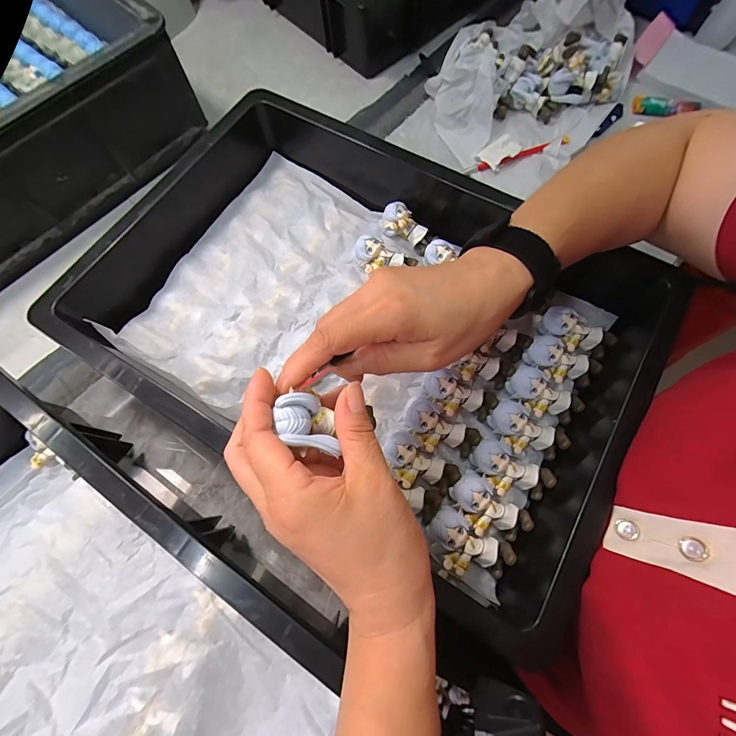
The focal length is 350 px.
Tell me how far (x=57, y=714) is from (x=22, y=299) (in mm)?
380

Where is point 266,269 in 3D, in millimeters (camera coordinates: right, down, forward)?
(-104, -100, 354)

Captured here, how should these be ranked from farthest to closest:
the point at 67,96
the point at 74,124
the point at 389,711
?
the point at 74,124 → the point at 67,96 → the point at 389,711

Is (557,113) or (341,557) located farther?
(557,113)

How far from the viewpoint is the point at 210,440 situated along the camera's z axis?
9.45 inches

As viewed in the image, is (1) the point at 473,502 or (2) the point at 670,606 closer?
(2) the point at 670,606

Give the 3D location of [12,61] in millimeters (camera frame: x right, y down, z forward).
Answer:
(-434, -374, 424)

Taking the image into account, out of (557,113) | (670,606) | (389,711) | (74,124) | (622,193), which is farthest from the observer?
(557,113)

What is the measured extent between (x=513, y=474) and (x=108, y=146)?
0.53m

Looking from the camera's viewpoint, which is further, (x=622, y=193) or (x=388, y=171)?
(x=388, y=171)

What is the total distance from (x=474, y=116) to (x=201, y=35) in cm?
41.6

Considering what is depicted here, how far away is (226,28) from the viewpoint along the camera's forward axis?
19.76 inches

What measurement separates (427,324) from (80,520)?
0.31 m

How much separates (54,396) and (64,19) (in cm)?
48.9

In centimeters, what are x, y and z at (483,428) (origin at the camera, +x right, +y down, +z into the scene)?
(10.1, 5.3, 30.4)

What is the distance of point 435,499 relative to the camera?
0.887ft

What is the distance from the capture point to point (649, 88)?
403 millimetres

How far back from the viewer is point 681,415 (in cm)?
20.7

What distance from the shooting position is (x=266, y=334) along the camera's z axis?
0.34 m

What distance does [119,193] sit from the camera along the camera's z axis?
42.0cm

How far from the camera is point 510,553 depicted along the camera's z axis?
0.26m

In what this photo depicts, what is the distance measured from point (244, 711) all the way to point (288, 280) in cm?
35.4

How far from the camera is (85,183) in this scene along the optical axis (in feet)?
1.29
